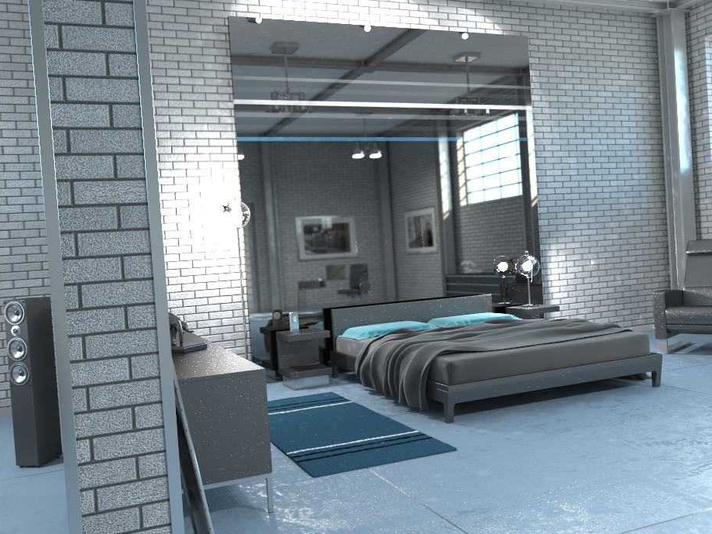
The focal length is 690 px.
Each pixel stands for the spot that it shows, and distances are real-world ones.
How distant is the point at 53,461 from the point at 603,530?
331cm

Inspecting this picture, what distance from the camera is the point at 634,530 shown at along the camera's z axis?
2789 millimetres

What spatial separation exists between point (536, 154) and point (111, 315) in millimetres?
6818

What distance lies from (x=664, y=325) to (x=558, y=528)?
14.9ft

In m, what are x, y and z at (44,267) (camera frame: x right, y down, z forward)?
(-2.73, 0.01, 5.96)

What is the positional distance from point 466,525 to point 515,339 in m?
2.57

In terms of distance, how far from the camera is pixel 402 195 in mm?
7149

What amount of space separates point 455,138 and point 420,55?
3.09 ft

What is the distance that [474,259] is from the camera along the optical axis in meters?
7.48

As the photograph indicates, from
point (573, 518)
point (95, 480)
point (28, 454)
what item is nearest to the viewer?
point (95, 480)

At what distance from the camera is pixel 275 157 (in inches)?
261

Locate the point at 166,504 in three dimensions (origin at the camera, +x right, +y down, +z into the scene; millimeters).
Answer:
(-551, 691, 1986)

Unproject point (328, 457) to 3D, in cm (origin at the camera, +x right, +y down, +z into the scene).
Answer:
(-16, 112, 401)

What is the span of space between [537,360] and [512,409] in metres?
0.40

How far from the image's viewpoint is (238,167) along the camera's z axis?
256 inches

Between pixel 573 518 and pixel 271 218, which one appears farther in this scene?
pixel 271 218

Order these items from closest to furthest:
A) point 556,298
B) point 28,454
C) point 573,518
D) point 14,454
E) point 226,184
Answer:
point 573,518
point 28,454
point 14,454
point 226,184
point 556,298

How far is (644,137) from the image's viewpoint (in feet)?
28.3

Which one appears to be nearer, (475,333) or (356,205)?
(475,333)

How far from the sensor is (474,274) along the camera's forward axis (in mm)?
7480

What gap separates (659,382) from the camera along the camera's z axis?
5.40 meters

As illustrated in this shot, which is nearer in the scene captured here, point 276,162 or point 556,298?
point 276,162

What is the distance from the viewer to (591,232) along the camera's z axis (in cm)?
829
